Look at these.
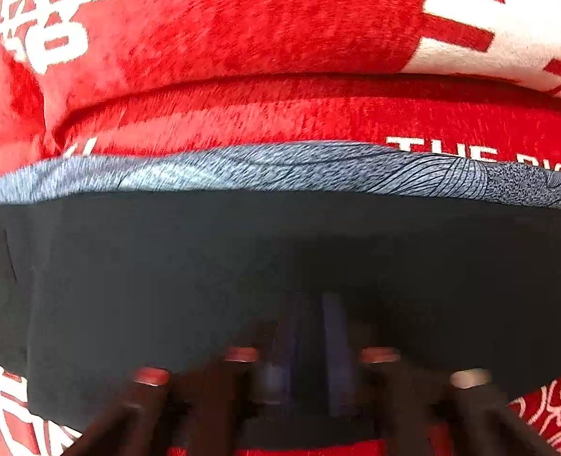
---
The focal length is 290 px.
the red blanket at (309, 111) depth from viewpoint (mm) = 208
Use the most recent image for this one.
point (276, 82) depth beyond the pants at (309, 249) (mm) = 62
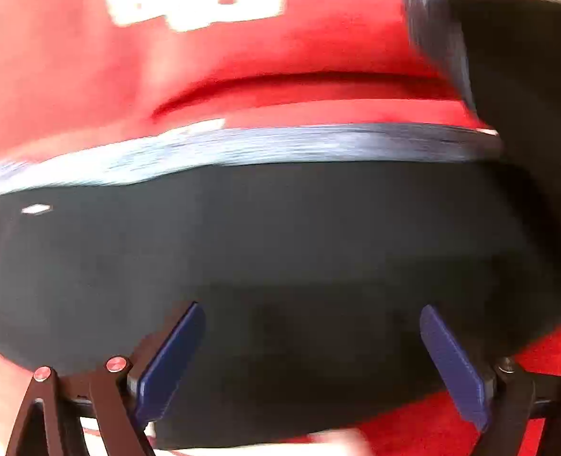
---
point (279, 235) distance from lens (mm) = 218
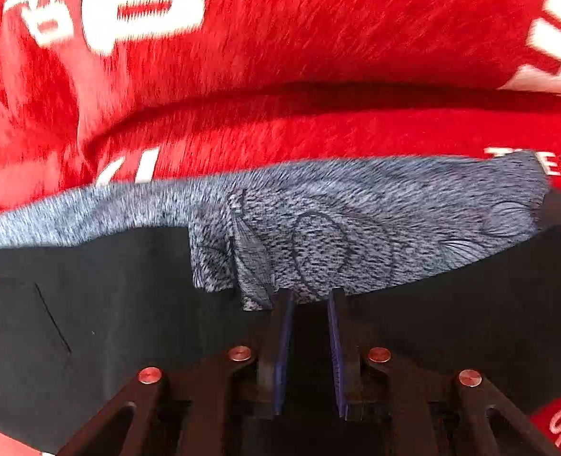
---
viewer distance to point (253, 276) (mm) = 127
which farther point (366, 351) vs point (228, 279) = point (228, 279)
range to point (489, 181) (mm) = 141
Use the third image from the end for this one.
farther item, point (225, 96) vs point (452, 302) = point (225, 96)
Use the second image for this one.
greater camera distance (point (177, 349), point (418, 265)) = point (418, 265)
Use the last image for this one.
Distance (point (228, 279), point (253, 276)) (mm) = 12
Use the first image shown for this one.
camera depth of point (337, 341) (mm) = 86
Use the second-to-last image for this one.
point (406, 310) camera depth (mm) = 185
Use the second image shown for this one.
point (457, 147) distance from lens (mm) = 219
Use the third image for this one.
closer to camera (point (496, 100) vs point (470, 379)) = point (470, 379)
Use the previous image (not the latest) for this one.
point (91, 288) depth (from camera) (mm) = 211
